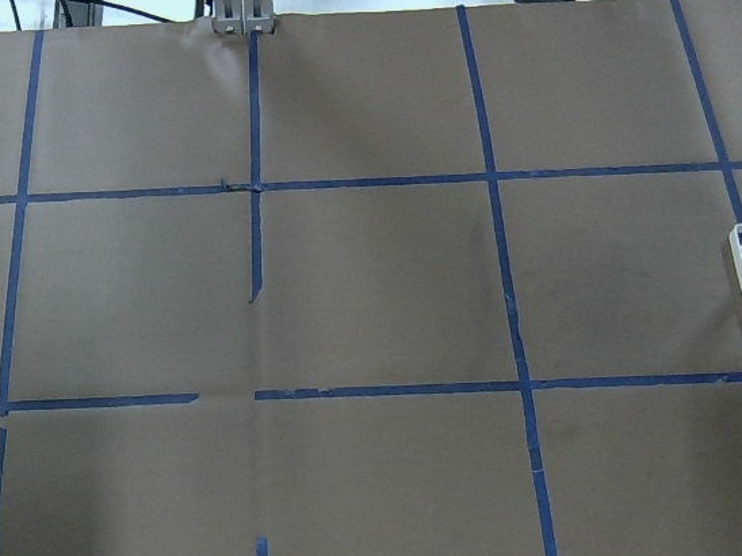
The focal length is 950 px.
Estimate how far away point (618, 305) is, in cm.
90.4
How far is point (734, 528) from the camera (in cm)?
80.9
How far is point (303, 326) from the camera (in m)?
0.909
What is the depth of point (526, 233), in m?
0.940
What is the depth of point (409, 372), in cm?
88.6
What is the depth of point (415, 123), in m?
1.001
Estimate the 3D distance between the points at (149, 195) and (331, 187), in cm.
18.9
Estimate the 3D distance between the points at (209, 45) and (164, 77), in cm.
6.5
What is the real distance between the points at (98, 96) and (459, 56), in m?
0.400
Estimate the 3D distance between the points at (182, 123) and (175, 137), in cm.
2.4
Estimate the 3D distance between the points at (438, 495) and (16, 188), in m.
0.538
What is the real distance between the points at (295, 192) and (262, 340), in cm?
17.7
